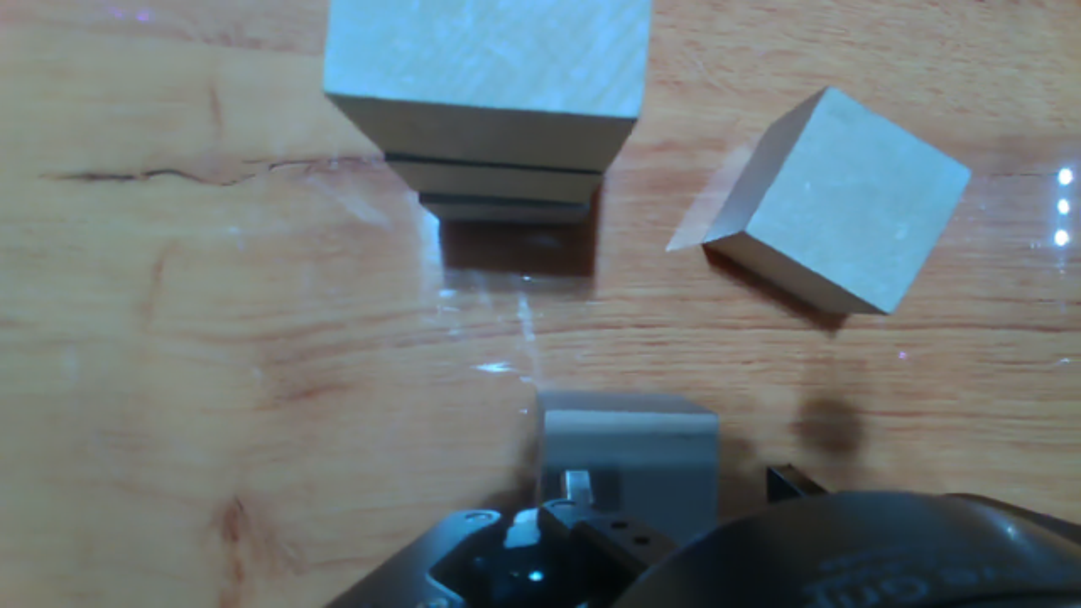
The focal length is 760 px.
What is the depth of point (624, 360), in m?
0.320
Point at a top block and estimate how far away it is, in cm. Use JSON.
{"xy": [470, 81], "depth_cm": 13.8}
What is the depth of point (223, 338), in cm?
31.2
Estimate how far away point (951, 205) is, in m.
0.262
